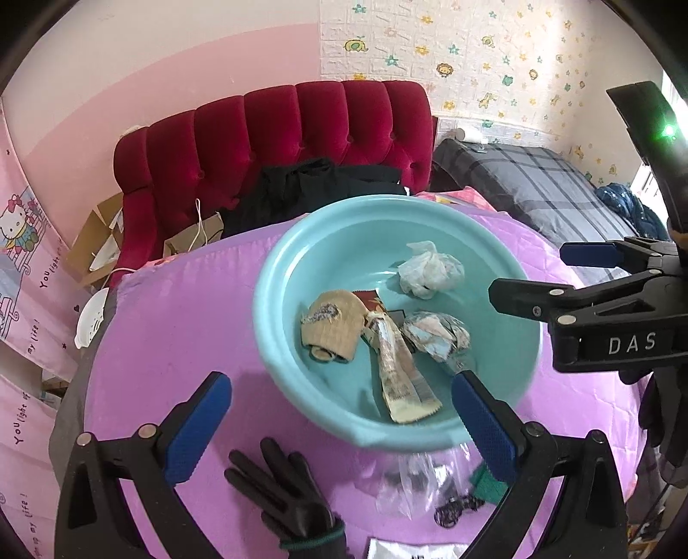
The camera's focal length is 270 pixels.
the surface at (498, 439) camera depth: 67 mm
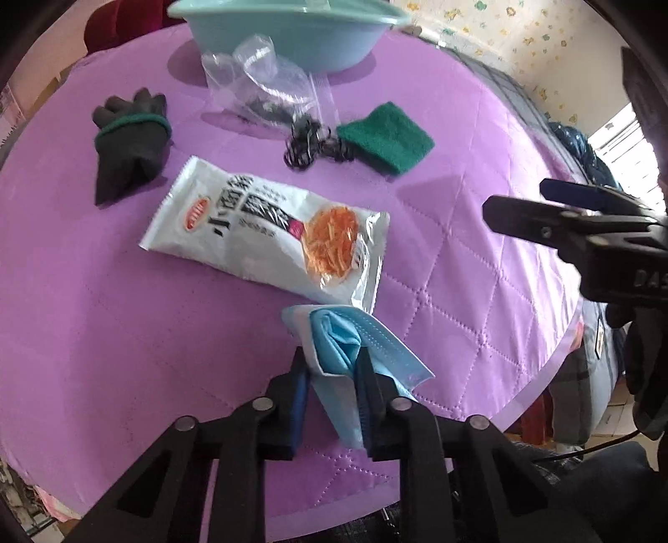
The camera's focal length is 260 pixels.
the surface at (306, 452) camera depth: 124 mm
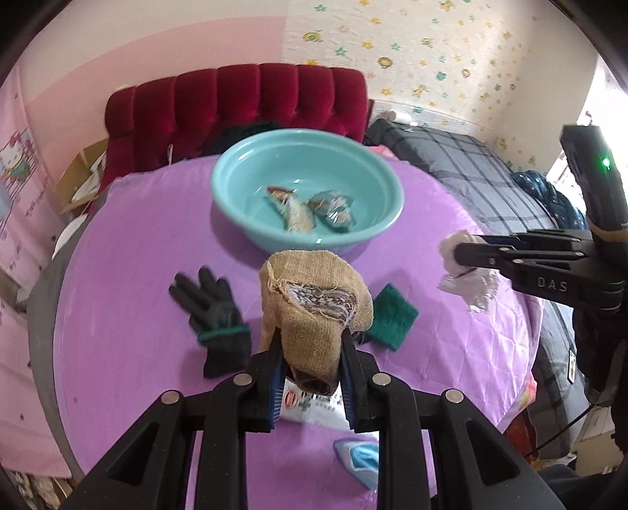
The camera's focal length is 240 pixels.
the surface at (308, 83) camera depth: 846 mm
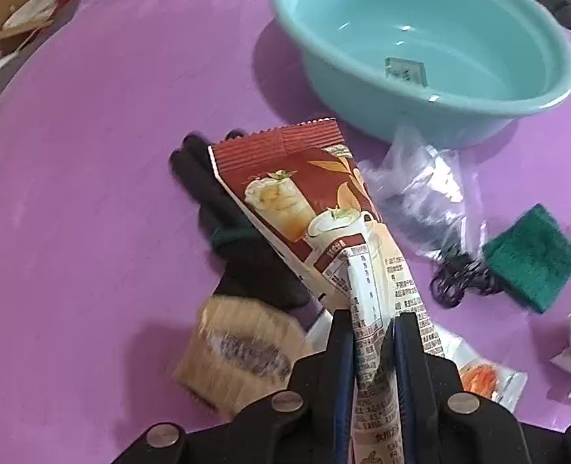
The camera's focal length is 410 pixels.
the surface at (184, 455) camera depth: 70 mm
